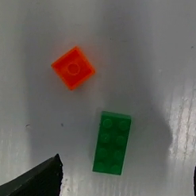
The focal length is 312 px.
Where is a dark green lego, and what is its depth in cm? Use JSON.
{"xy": [112, 141], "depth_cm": 16.4}
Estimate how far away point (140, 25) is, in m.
0.157
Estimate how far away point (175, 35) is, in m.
0.159
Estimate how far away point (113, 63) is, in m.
0.160
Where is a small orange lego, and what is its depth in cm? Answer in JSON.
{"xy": [74, 67], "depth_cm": 15.5}
